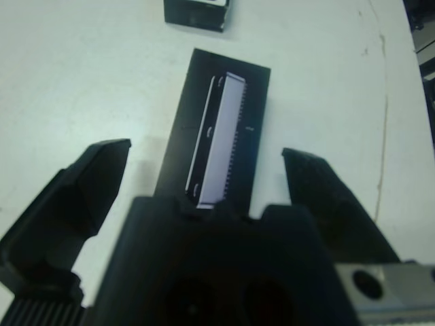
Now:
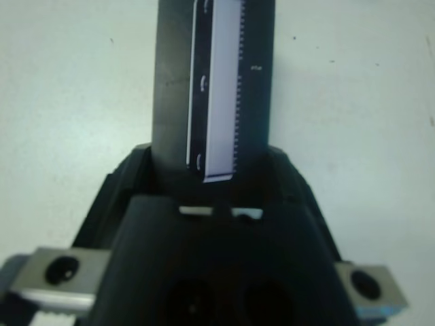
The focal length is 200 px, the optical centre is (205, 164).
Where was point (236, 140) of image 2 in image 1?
moved
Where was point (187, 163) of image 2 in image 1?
moved
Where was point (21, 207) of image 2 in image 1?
[66, 15]
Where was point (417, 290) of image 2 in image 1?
[349, 103]
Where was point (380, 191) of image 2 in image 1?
[319, 40]
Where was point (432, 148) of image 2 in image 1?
[359, 24]
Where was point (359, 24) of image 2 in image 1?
out of view
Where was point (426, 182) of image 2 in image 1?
[354, 41]
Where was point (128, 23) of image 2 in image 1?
out of view
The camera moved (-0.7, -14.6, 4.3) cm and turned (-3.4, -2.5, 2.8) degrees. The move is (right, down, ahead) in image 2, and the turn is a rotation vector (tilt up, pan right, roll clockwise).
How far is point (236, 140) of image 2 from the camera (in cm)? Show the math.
Match in image 1: it moved, so can't triangulate
Depth by eye ≈ 9.4 cm
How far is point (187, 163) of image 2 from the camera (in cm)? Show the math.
Match in image 1: it moved, so can't triangulate
Depth by eye ≈ 9.4 cm
